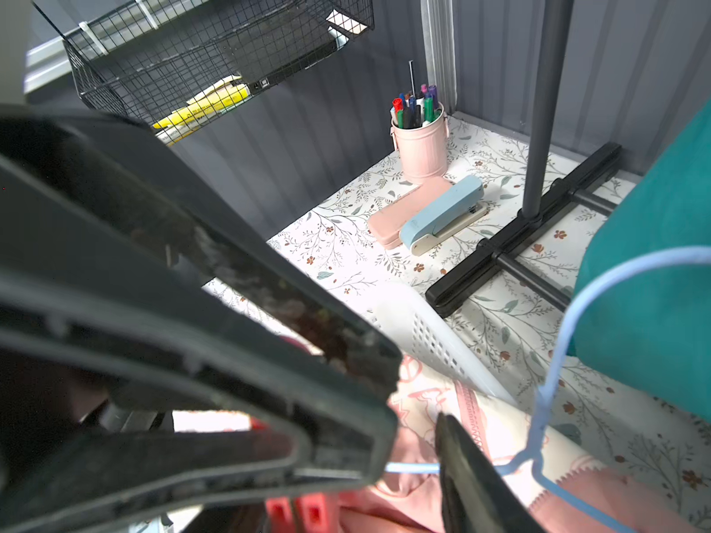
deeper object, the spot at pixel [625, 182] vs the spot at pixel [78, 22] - the spot at pixel [625, 182]
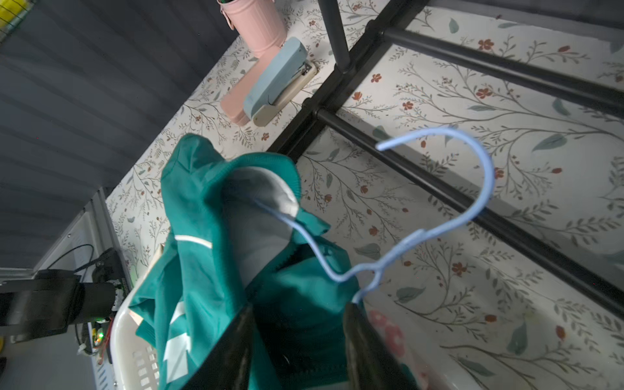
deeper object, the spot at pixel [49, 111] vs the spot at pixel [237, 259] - the spot at pixel [49, 111]
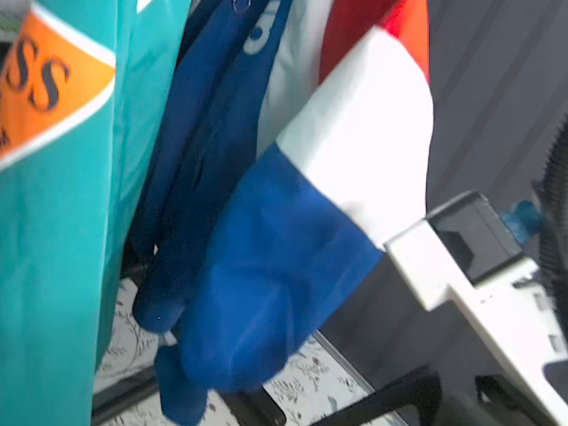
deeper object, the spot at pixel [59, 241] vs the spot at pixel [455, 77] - the spot at pixel [455, 77]
